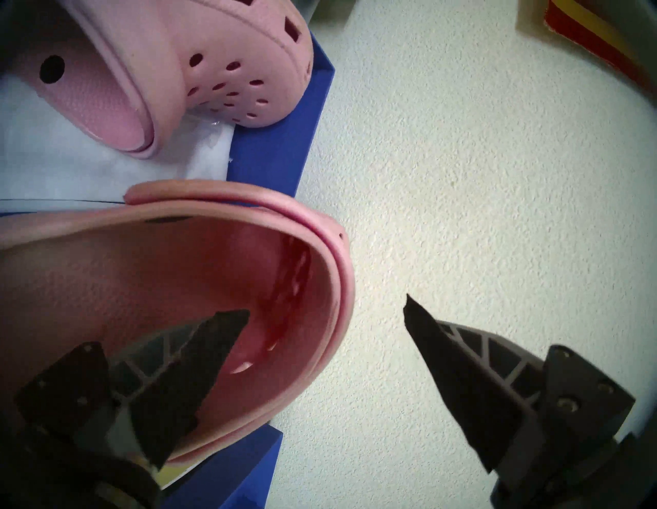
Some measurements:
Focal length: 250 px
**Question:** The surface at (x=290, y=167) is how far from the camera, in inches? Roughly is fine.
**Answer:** approx. 8 in

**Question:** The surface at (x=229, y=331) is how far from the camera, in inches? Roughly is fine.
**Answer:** approx. 4 in

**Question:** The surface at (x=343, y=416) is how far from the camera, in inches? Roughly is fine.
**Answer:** approx. 10 in

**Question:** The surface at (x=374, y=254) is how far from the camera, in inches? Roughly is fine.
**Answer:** approx. 9 in

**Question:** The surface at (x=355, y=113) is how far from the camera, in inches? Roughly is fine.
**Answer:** approx. 10 in

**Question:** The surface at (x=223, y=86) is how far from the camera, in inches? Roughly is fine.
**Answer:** approx. 5 in

